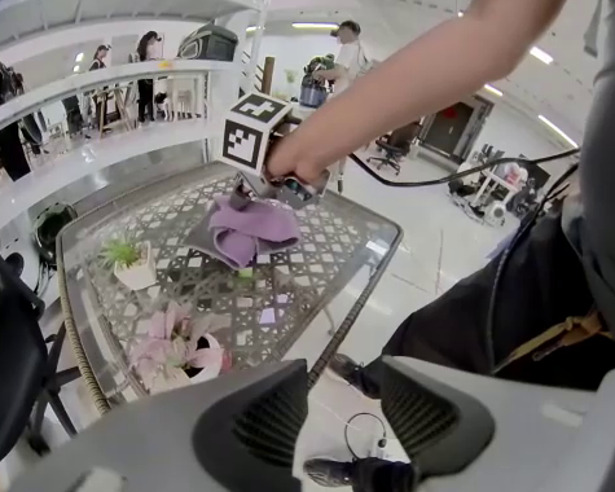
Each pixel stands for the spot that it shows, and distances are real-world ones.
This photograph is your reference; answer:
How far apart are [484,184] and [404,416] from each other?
3969mm

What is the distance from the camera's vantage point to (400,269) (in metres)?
1.348

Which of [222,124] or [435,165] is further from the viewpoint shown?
[435,165]

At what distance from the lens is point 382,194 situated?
7.705 feet

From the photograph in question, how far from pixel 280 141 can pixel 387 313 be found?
1093mm

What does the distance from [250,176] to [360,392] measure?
899 mm

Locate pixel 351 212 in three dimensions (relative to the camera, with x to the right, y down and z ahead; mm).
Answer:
(113, -88, 495)

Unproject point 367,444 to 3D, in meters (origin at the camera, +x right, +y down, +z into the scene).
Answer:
(0.211, 0.793, 0.519)

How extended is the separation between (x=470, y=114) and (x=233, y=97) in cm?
588.6

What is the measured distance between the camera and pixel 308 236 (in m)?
0.406

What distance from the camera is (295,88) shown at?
1889 mm

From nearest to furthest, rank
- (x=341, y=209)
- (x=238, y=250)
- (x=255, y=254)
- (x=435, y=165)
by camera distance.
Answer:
1. (x=238, y=250)
2. (x=255, y=254)
3. (x=341, y=209)
4. (x=435, y=165)

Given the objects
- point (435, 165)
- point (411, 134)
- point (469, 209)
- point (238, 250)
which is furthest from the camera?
point (435, 165)

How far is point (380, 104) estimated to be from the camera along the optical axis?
0.166 metres

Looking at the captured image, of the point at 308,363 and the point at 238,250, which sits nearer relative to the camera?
the point at 308,363

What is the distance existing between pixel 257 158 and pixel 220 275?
0.607ft

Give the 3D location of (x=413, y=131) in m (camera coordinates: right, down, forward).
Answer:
(1.839, -2.137, 2.963)

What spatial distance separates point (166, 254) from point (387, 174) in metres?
3.527

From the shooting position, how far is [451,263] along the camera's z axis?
4.908 feet

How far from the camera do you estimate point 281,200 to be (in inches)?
12.03

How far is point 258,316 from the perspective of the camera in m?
0.260

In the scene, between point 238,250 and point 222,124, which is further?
point 238,250

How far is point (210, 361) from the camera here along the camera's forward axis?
0.508 ft
